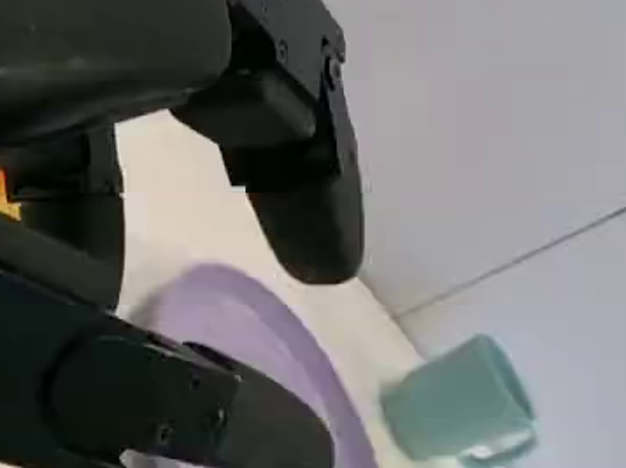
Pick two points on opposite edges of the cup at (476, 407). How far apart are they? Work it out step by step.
Real size ≈ 11.1 cm
Edge pixels: (401, 449), (522, 383)
Size in pixels = √((522 − 401)² + (449 − 383)²) = 138 px
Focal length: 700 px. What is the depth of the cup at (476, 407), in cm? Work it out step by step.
Distance = focal length × real size ÷ size in pixels = 700 × 11.1 ÷ 138 = 56.3 cm
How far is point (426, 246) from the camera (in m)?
0.638
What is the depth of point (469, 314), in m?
0.665
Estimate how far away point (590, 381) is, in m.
0.668
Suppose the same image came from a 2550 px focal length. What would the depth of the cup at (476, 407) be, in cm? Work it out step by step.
Distance = focal length × real size ÷ size in pixels = 2550 × 11.1 ÷ 138 = 205.1 cm
